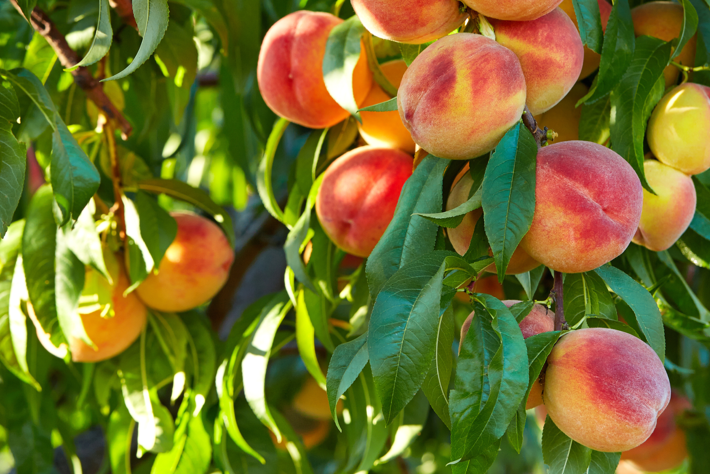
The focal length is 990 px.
> Give me the width of the blushing peach at pixel (582, 206), please. I need it in meters.
0.073
> From this photo, how wide is the green leaf at pixel (405, 331) in meters?
0.035
> please estimate depth for the green leaf at pixel (405, 331)
I need it in meters.
0.528
